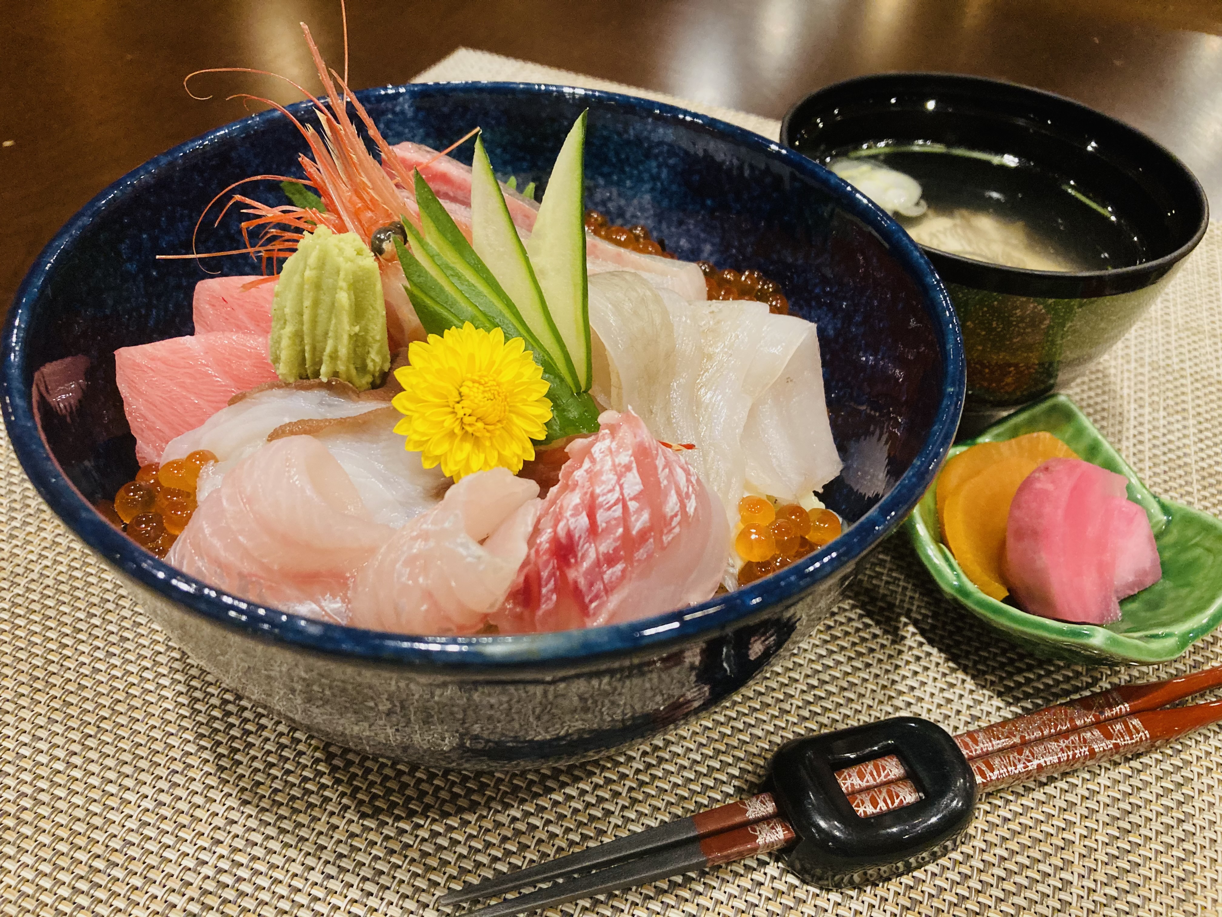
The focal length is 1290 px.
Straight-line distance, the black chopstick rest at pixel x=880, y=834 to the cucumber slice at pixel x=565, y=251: 0.133 m.
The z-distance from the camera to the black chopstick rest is 0.243 m.
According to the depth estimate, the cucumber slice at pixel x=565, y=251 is 0.273 m from the camera.
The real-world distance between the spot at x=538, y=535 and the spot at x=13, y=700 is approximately 0.122 m.
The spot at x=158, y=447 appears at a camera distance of 0.276 m.
